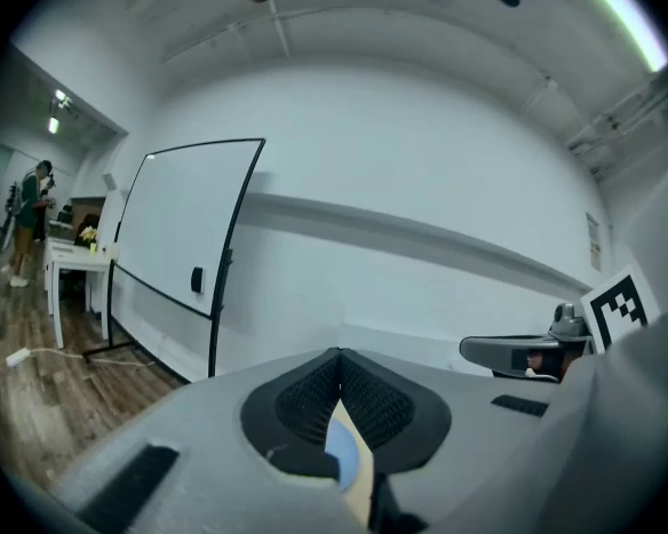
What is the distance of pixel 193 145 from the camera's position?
73.9 cm

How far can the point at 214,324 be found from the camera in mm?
638

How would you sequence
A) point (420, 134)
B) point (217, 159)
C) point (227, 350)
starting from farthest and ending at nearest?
point (227, 350)
point (420, 134)
point (217, 159)

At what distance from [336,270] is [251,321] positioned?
0.589 metres

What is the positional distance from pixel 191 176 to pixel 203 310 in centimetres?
71.4

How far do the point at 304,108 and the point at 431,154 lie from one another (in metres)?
0.839

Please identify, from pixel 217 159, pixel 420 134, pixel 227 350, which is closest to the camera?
pixel 217 159

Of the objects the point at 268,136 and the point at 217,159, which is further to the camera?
the point at 268,136

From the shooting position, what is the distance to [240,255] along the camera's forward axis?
0.976 metres

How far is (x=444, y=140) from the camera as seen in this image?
2.563 feet

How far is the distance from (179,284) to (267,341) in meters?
0.560

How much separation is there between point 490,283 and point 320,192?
45.17 inches

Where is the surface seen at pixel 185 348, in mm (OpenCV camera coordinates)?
(-1064, 590, 955)

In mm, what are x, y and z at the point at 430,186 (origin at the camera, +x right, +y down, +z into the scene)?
(497, -411, 770)

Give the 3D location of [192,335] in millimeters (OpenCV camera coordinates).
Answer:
(-975, 479, 958)

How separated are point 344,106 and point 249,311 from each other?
54.66 inches

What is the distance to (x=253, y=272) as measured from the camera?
962mm

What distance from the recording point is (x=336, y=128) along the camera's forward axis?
831 mm

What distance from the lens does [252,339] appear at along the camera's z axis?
36.61 inches

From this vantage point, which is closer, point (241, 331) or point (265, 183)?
point (265, 183)

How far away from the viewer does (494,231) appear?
72.9 cm

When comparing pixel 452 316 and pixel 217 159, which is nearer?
pixel 217 159

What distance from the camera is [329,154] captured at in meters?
0.820
